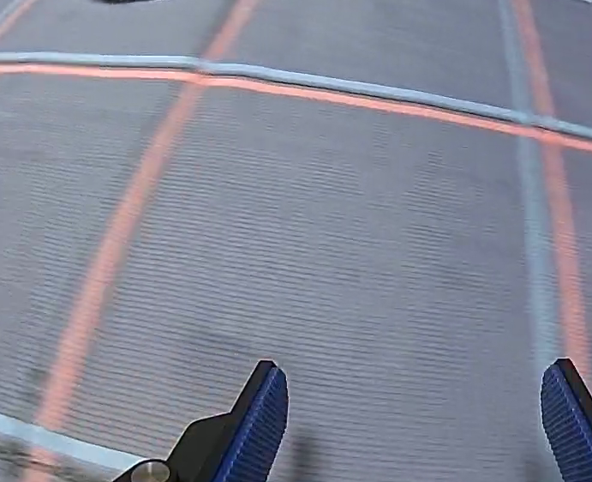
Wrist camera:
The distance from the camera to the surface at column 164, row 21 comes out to 26 centimeters.
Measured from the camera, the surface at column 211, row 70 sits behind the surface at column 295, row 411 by 9 centimeters.
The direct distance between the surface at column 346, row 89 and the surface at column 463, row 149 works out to 6 centimeters.
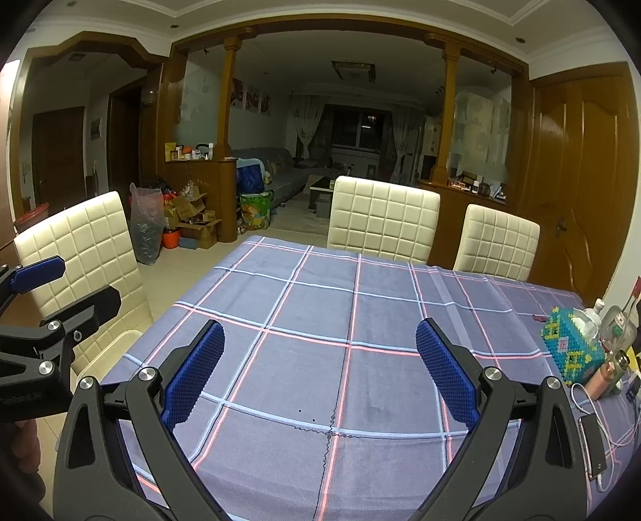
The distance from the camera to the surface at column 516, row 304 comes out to 55 centimeters.
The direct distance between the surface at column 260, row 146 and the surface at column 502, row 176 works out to 422 centimeters.
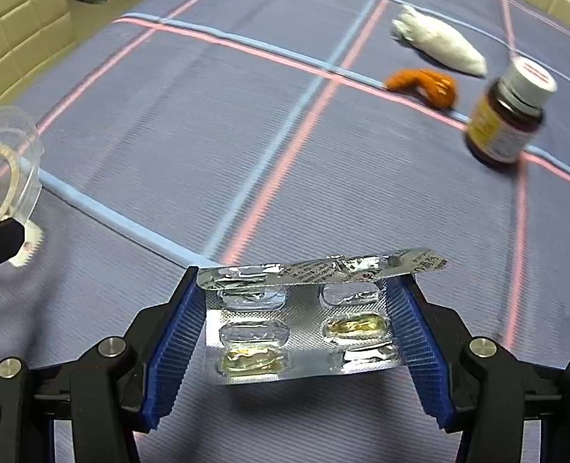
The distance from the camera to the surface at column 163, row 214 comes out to 19 centimeters.
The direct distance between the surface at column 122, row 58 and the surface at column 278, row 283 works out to 23 centimeters.
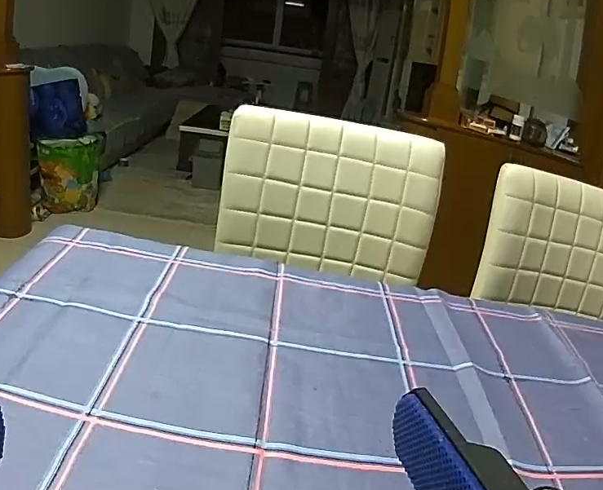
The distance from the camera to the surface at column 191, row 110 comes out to 477 centimeters.
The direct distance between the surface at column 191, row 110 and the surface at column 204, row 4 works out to 136 centimeters.
